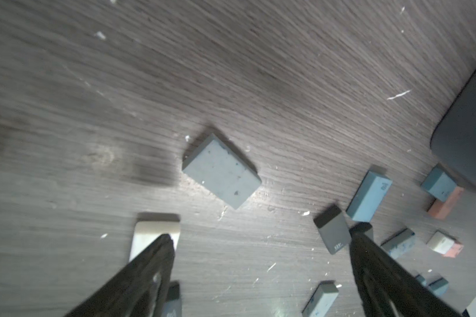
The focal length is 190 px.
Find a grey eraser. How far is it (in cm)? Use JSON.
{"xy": [221, 171], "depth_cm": 11.3}
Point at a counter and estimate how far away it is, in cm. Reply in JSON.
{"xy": [275, 59], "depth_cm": 11.0}
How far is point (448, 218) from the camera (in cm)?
26.8
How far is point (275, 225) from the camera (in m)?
0.156
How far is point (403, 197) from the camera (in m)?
0.208
